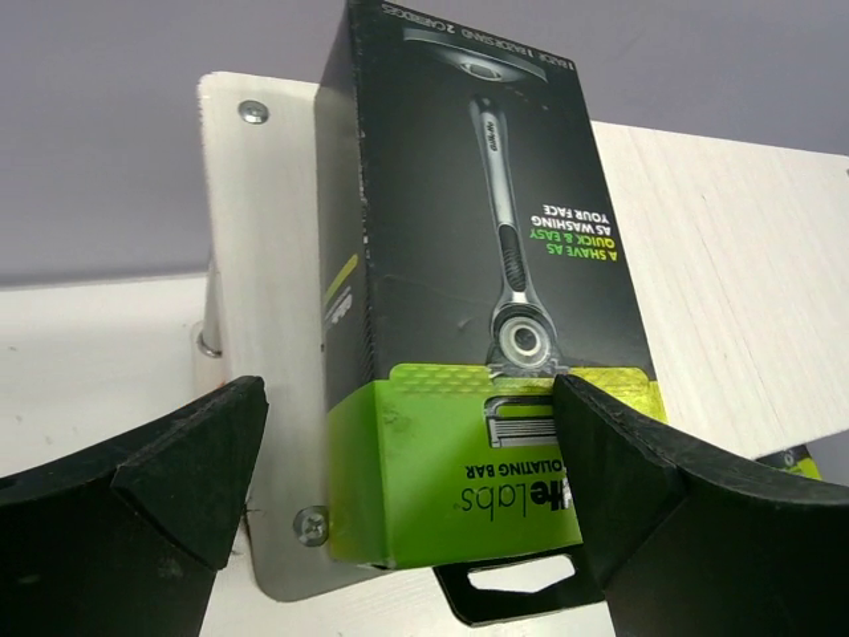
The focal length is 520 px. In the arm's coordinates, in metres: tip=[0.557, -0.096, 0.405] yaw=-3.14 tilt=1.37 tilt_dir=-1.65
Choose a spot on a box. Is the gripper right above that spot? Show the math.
Box: at (478, 266)
Going straight down, the gripper lands at: (407, 382)
Offset right in the picture ~ 0.015 m
Offset up in the picture ~ 0.032 m
Picture right, in the arm's axes = (cos(yaw), sin(yaw)) = (cos(-3.14), sin(-3.14)) = (-1.000, -0.002)
Picture up, in the arm's axes = (-sin(yaw), cos(yaw)) = (0.002, -1.000)
Move = offset right * picture right + offset up * picture up = 0.015 * (-1.000, -0.002) + 0.032 * (0.002, -1.000) = (-0.015, -0.032) m
Target = tip + move = (0.557, -0.096) + (-0.015, -0.032) = (0.542, -0.128) m
Distance to move = sqrt((-0.015)**2 + (-0.032)**2) = 0.035 m
Lined up (within 0.02 m)? 0.035 >= 0.02, so no
